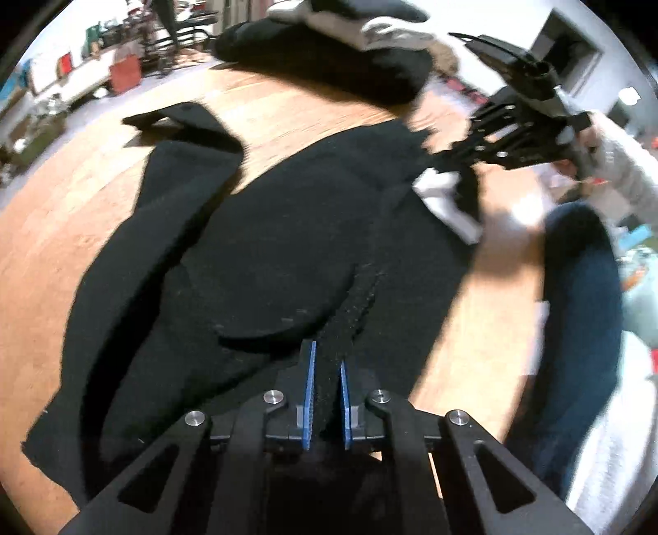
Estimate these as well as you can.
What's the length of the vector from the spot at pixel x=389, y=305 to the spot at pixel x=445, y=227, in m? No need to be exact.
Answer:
0.10m.
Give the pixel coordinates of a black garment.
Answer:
x=267, y=231
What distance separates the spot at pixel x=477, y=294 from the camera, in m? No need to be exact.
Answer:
0.18m.
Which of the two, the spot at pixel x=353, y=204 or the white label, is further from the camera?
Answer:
The white label.
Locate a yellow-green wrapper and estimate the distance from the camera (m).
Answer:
No yellow-green wrapper in view.
